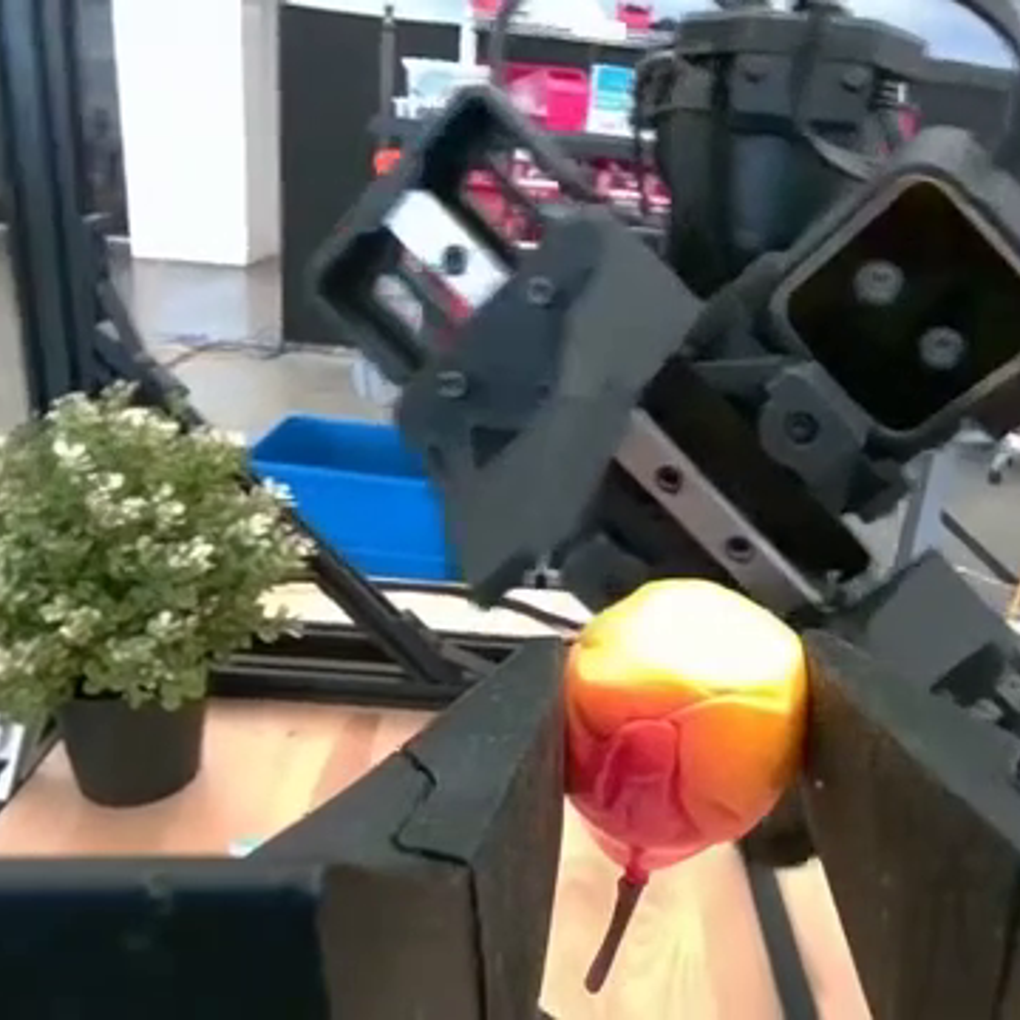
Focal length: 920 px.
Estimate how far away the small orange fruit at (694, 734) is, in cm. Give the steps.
True size ~ 2.8 cm
Edges: (612, 604), (753, 827)
Apparent size = sqrt((753 - 612)**2 + (827 - 604)**2) = 264 px
Depth = focal length * true size / apparent size = 920 * 2.8 / 264 = 9.8 cm
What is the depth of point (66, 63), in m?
0.47
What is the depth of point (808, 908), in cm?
47.0
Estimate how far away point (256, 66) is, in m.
4.48
